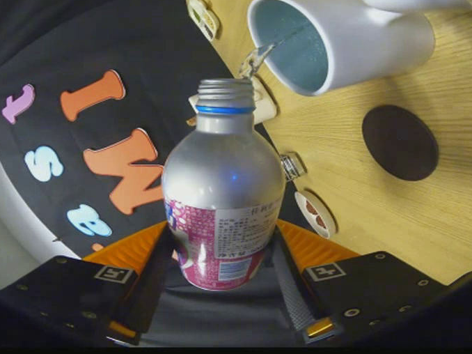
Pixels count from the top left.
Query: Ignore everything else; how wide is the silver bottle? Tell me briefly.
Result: 2.3 inches, roughly.
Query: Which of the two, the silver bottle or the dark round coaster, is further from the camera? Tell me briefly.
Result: the dark round coaster
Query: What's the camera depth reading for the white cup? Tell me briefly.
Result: Approximately 2.6 inches.
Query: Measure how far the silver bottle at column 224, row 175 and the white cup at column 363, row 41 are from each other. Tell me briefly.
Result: About 3.4 inches apart.
